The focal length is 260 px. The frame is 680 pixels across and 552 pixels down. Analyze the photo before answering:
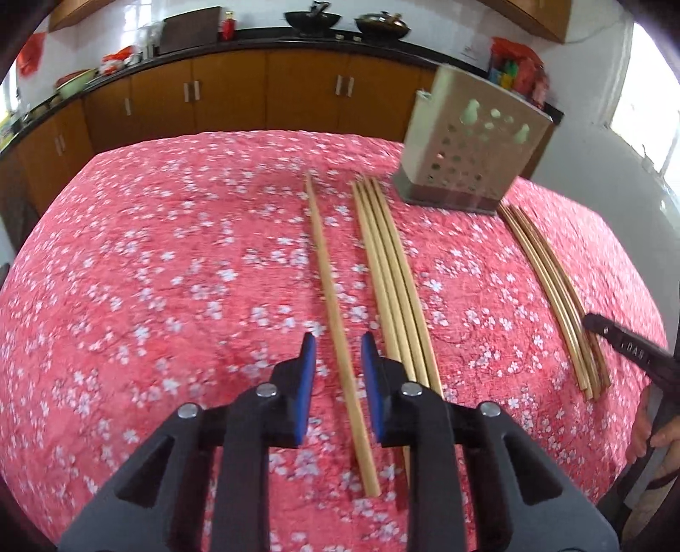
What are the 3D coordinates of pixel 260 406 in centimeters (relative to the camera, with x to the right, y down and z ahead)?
(-2.3, 3.9, 6.9)

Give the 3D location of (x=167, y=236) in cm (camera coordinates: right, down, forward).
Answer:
(-14.1, -3.4, 18.0)

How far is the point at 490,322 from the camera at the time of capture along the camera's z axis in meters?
0.17

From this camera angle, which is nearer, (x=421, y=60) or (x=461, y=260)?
(x=461, y=260)

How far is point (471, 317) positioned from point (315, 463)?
14.2 centimetres

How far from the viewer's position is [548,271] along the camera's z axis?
22.7 cm

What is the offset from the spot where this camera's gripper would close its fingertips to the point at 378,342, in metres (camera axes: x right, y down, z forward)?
(0.024, 0.005, 0.023)

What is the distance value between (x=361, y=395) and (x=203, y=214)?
189 mm

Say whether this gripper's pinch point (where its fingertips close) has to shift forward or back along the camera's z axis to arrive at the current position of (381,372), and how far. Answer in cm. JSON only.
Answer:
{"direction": "back", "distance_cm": 4.2}

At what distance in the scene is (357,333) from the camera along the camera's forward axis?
0.15 meters

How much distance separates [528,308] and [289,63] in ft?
4.31

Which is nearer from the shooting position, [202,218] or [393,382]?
[393,382]

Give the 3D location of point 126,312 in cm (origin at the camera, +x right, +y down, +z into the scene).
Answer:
(-14.6, 2.4, 13.4)

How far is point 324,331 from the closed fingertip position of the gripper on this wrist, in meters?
0.02

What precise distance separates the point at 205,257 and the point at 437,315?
17.0cm

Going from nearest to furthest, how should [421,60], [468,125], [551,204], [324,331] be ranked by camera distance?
[324,331]
[468,125]
[551,204]
[421,60]

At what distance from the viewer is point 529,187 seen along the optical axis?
0.38 m

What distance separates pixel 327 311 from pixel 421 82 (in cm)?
142.2

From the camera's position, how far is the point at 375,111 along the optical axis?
3.832 ft

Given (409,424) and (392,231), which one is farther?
(392,231)

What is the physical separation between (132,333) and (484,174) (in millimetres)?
332

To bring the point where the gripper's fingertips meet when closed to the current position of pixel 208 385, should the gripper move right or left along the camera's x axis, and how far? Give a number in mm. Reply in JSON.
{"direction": "left", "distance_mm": 71}

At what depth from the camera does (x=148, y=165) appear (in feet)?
0.80

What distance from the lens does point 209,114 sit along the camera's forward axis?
1.02 m

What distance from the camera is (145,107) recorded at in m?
0.86

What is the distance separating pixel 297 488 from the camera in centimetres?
9.5

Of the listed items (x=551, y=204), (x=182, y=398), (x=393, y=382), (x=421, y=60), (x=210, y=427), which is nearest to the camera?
(x=210, y=427)
